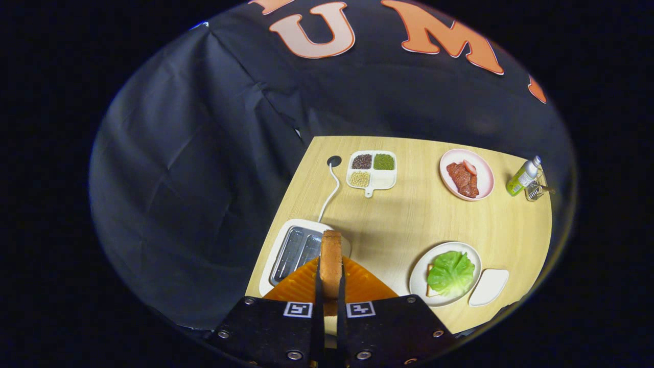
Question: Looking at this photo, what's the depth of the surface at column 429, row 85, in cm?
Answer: about 38.4 cm

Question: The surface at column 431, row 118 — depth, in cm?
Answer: about 51.4 cm

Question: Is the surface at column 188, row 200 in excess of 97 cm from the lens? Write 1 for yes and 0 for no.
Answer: 0

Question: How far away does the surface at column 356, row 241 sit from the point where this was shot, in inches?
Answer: about 16.7 in

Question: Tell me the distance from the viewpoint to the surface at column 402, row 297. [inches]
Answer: about 2.6 in

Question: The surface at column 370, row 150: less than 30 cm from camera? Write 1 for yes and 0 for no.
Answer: 0

